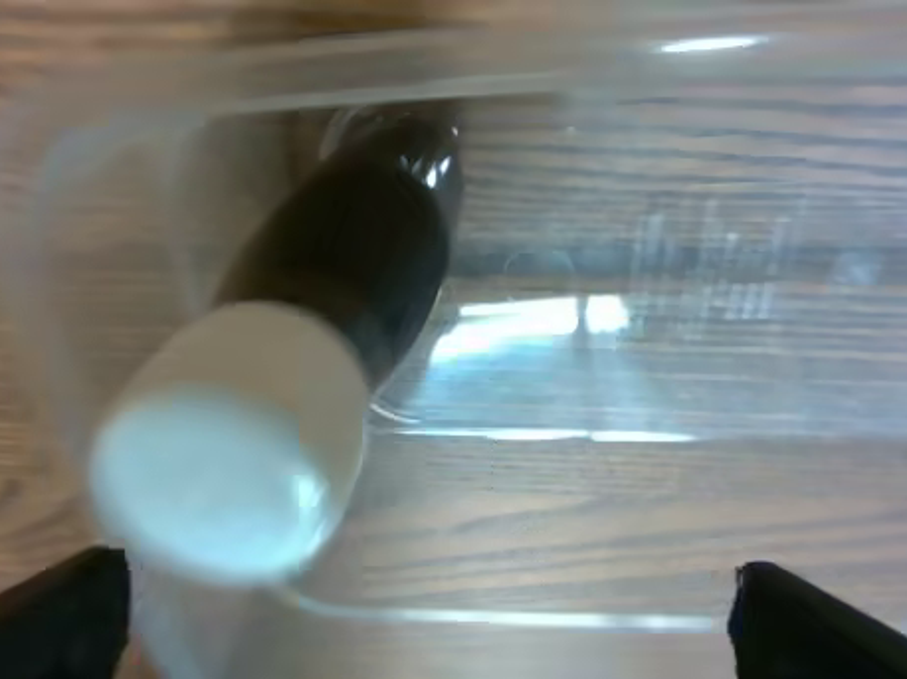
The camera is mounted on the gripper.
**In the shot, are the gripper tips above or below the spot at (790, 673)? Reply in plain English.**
In the shot, the gripper tips are above the spot at (790, 673).

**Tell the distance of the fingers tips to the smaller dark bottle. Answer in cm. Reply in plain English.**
Straight-line range from the fingertips to the smaller dark bottle: 4.1 cm.

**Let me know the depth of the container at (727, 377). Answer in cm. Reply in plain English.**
From the look of it, the container is 19.2 cm from the camera.

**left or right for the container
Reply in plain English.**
In this image, the container sits on the gripper's right.

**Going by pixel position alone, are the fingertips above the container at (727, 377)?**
No.

